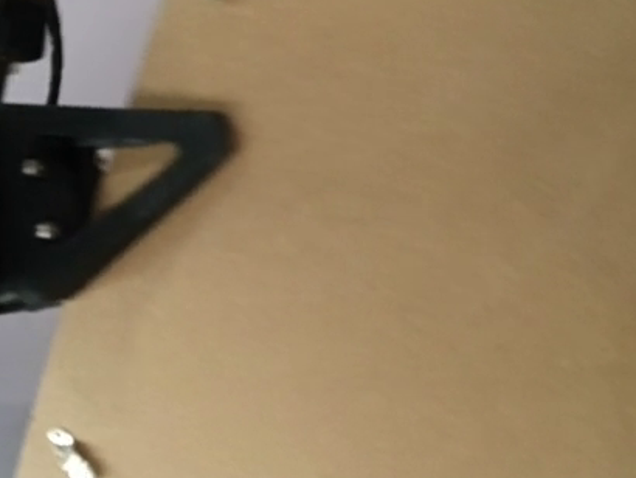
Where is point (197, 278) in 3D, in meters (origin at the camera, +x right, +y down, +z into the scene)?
(-0.037, 0.012, 0.239)

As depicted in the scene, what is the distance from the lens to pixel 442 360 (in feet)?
0.725

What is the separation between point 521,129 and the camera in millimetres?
213

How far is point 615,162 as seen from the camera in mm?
198

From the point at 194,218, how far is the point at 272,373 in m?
0.052

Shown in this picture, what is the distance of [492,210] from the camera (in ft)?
0.710

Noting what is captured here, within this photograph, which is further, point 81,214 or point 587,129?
point 81,214

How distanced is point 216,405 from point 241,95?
3.73 inches

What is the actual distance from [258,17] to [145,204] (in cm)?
6.6

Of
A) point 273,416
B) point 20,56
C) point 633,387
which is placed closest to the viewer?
point 633,387

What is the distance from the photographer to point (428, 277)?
22.1 centimetres

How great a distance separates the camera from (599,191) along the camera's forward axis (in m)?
0.199

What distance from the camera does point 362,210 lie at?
8.84 inches

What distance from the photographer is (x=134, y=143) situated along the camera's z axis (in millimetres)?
242

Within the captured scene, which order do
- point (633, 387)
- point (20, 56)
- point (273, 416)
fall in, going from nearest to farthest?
point (633, 387), point (273, 416), point (20, 56)

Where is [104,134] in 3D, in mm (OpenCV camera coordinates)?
(-67, -33, 241)

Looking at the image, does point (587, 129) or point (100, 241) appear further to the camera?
point (100, 241)

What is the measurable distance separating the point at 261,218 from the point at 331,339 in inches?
1.61

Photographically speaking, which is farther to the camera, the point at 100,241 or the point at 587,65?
the point at 100,241

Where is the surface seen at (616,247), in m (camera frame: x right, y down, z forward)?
(0.077, 0.002, 0.198)

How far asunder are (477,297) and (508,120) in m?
0.049

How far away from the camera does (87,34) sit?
0.575m
